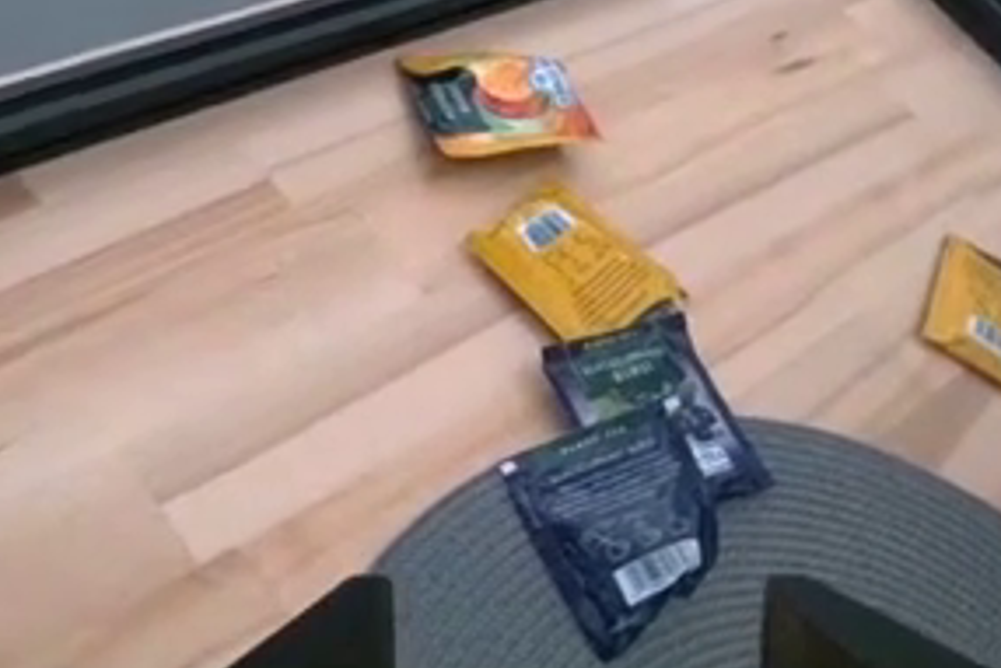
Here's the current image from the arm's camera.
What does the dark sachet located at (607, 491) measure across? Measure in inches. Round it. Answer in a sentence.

A gripper closing on the dark sachet located at (607, 491) needs an opening of about 2 inches.

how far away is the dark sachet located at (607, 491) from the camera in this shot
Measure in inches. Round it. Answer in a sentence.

The distance between the lens and the dark sachet located at (607, 491) is 15 inches.

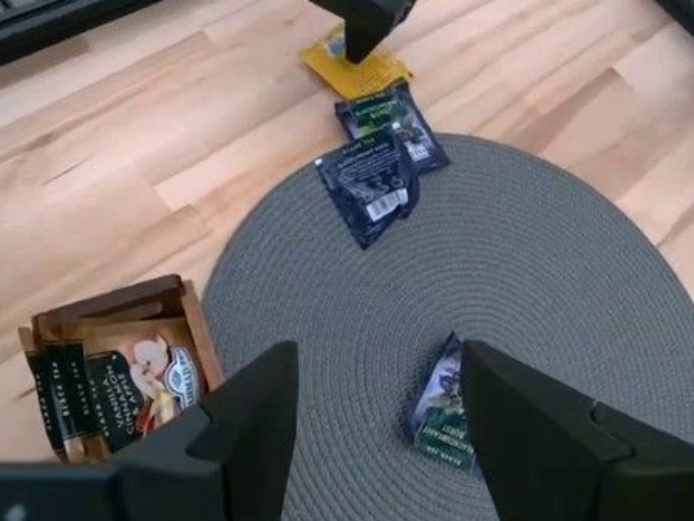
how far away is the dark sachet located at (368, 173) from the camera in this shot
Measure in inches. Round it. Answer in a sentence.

The distance between the lens and the dark sachet located at (368, 173) is 14 inches.

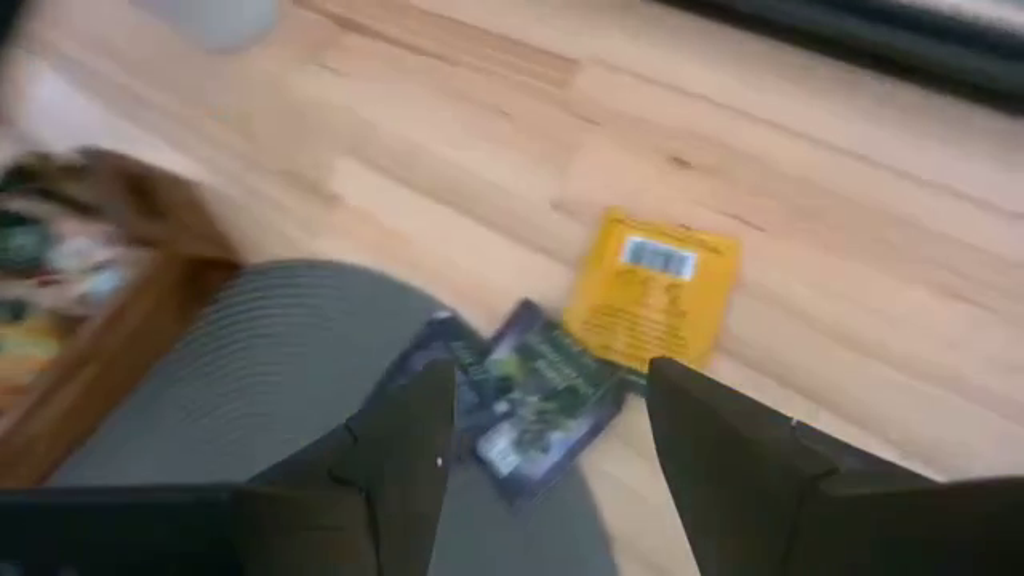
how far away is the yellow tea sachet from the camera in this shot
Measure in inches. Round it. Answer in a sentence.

The distance between the lens and the yellow tea sachet is 9 inches.

